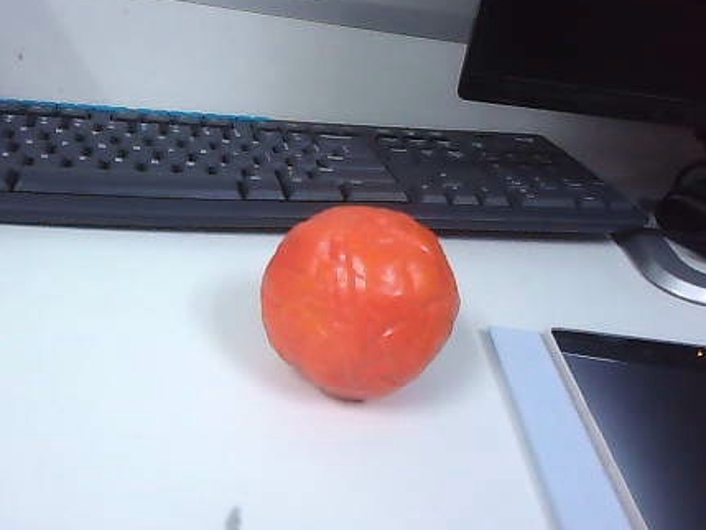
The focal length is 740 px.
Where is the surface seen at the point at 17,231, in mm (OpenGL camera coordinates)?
(-164, 17, -356)

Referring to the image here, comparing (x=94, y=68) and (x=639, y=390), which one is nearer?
(x=639, y=390)

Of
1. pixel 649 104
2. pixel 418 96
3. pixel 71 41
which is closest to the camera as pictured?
pixel 649 104

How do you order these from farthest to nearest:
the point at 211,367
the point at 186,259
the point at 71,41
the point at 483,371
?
the point at 71,41
the point at 186,259
the point at 483,371
the point at 211,367

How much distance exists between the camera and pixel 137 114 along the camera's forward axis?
465mm

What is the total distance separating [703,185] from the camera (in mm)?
495

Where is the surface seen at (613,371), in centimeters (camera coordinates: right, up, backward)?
(11.3, -4.6, -33.6)

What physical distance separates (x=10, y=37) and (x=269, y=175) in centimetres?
27.0

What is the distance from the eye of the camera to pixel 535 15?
1.291ft

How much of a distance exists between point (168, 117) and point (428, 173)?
167mm

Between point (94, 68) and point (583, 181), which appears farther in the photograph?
point (94, 68)

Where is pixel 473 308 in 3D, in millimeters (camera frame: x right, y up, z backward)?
(59, -22, -373)

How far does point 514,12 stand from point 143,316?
9.54 inches

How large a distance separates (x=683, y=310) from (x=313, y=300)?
9.56 inches

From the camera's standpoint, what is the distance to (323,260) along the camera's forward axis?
0.264m

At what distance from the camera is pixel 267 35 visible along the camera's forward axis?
0.565 meters

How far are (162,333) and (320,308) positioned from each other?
0.084 m

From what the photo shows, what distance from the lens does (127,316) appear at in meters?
0.312

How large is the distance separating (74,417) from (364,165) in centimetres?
24.8

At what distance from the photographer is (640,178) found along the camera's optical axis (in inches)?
23.01

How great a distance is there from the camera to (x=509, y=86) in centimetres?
41.2

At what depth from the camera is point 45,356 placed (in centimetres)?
28.0

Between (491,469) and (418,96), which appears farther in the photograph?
(418,96)
